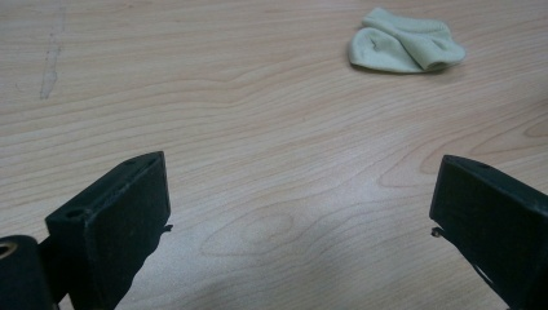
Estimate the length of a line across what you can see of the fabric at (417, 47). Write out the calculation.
True size ≈ 8.4 cm
Edge pixels: (357, 34), (463, 57)
Size in the image = √((463 - 357)² + (57 - 34)²) = 108 px
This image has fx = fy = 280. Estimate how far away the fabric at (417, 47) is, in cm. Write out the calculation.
Depth = focal length × true size / size in the image = 280 × 8.4 / 108 = 21.8 cm
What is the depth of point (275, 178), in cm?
15.2
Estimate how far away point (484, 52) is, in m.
0.257
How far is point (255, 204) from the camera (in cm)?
14.0
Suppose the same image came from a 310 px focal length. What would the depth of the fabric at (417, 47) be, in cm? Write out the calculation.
Depth = focal length × true size / size in the image = 310 × 8.4 / 108 = 24.1 cm
